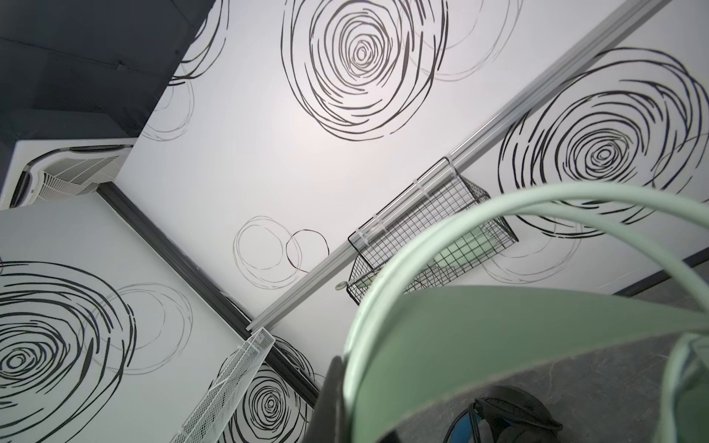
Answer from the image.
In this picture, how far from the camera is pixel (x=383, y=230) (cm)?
54.6 centimetres.

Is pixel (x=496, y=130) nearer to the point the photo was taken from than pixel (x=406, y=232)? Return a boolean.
True

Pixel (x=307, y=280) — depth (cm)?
61.9 centimetres.

